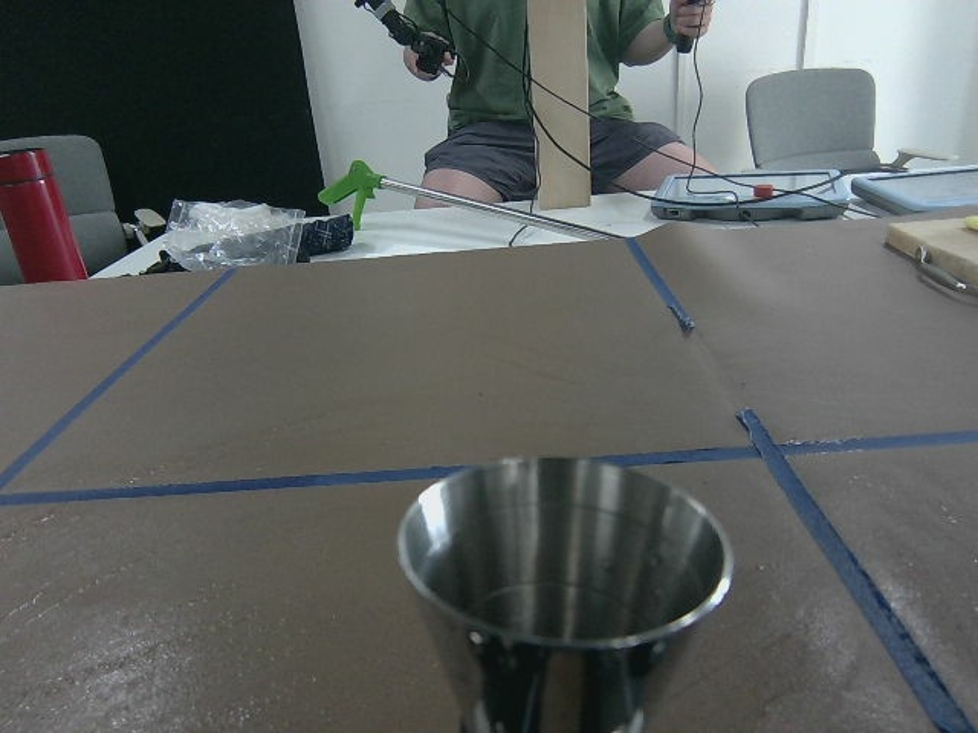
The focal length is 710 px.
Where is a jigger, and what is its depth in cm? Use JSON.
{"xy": [561, 573], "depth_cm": 21.1}
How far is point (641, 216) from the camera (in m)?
1.208
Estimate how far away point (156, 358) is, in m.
0.530
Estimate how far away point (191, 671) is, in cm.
25.5
